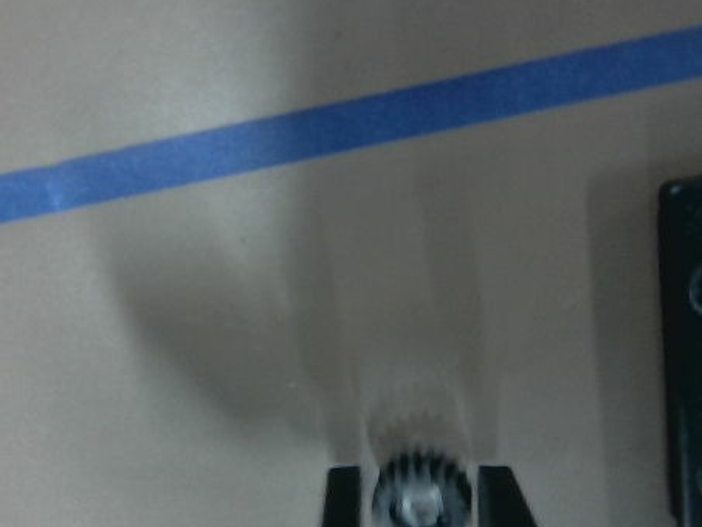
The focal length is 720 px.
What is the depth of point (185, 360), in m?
0.160
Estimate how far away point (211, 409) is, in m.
0.163
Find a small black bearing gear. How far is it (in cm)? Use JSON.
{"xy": [423, 492], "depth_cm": 15.2}
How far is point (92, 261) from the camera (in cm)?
15.2
